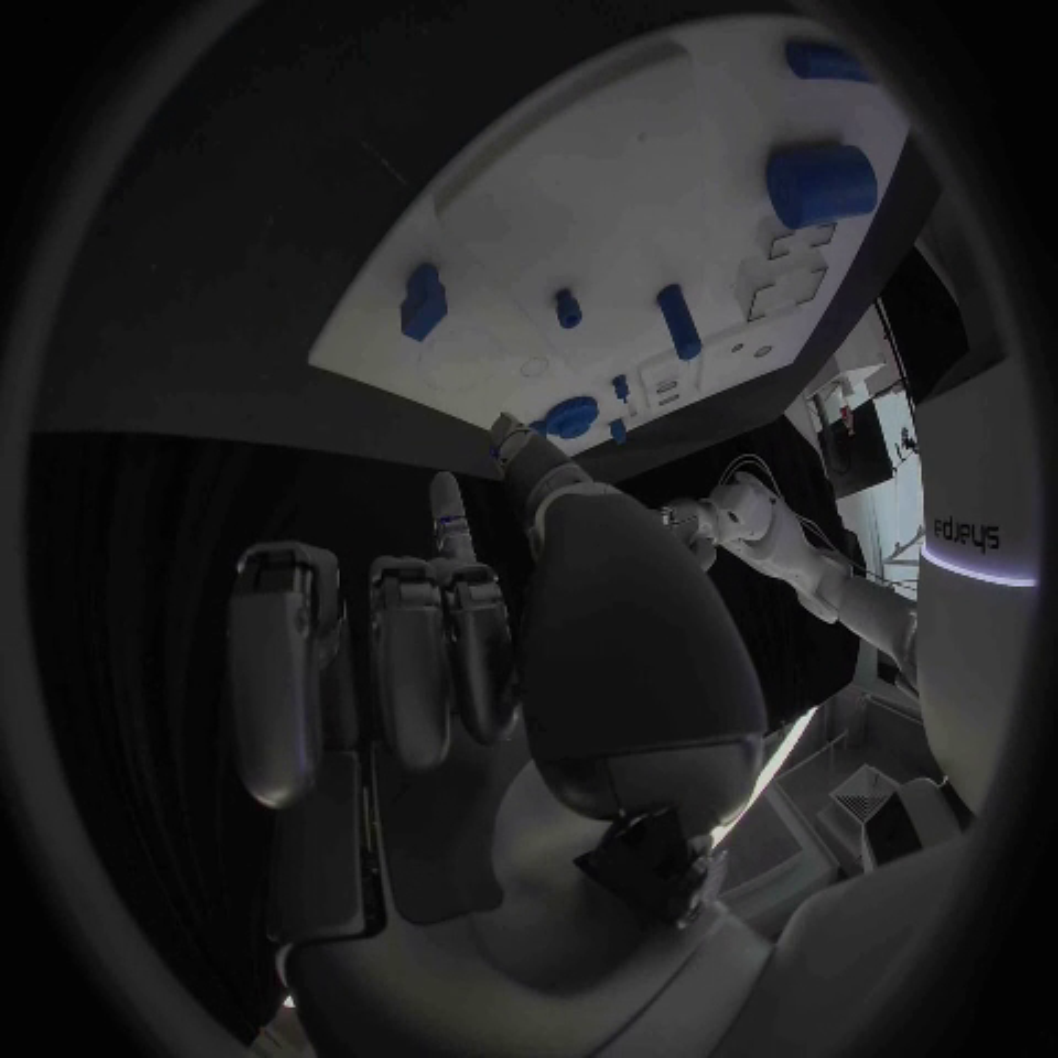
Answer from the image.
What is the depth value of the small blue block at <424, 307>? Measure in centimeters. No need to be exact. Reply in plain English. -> Looking through the camera, the small blue block at <424, 307> is about 11 cm away.
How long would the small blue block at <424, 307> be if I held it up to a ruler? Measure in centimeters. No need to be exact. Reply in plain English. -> Physically, the small blue block at <424, 307> is about 3 cm in length.
